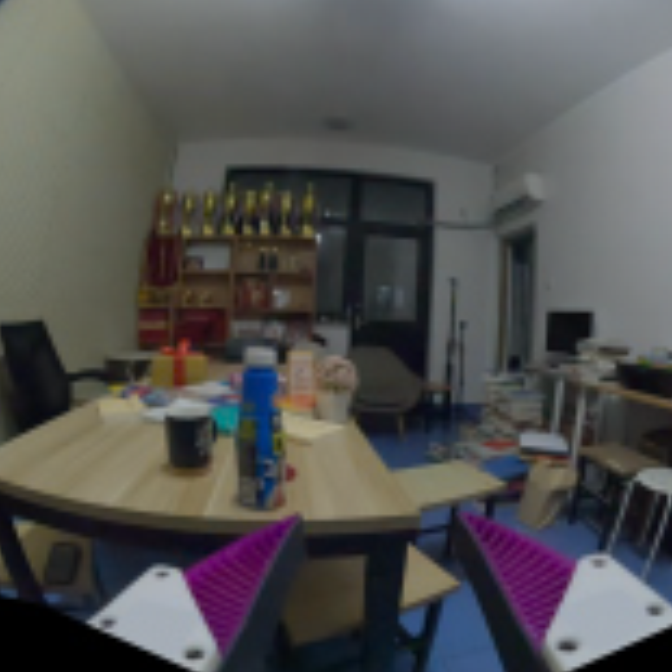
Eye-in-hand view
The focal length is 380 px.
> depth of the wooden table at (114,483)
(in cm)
48
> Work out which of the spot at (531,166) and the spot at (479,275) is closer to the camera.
spot at (531,166)
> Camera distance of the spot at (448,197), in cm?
418
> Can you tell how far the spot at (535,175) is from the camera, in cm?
308
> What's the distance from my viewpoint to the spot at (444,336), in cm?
425
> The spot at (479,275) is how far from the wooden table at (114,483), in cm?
441
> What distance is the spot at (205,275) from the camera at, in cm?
382
